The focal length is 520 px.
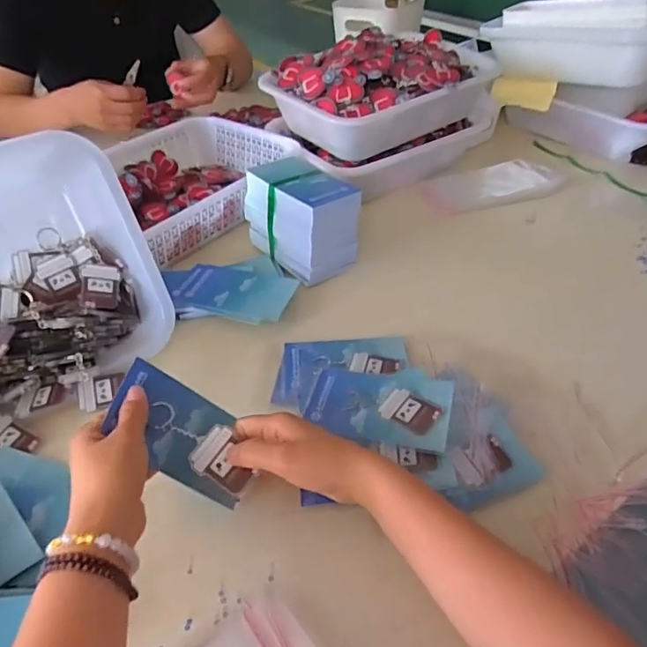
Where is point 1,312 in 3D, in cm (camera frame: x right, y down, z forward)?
(-33.7, -1.2, 53.9)

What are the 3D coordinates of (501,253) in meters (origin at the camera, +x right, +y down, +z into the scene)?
(0.249, -0.098, 0.720)

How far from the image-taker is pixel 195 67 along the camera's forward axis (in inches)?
40.60

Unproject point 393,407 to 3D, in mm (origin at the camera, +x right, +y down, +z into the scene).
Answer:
(66, 79, 486)

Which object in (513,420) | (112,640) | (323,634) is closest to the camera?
(112,640)

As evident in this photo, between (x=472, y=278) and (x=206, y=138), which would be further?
(x=206, y=138)

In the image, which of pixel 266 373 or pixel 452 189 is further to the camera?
pixel 452 189

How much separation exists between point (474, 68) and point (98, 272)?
26.19 inches

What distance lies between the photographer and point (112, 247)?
58.2cm

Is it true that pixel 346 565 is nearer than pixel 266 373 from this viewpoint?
Yes

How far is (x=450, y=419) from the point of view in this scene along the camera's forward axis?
472mm

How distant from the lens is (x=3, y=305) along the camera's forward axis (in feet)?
1.78

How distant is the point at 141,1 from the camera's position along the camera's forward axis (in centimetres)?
118.0

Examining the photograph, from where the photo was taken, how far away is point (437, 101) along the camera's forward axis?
2.478ft

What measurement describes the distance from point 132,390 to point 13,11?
1133mm

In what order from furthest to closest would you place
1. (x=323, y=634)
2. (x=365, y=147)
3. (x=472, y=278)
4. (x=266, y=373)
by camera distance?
1. (x=365, y=147)
2. (x=472, y=278)
3. (x=266, y=373)
4. (x=323, y=634)

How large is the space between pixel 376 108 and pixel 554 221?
308mm

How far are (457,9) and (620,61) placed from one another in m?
0.77

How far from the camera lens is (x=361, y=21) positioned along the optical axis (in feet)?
4.03

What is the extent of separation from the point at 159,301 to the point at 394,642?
1.331ft

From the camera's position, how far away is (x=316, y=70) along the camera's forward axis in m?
0.76

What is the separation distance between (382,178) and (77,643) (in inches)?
26.58

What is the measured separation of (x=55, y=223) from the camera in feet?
1.91
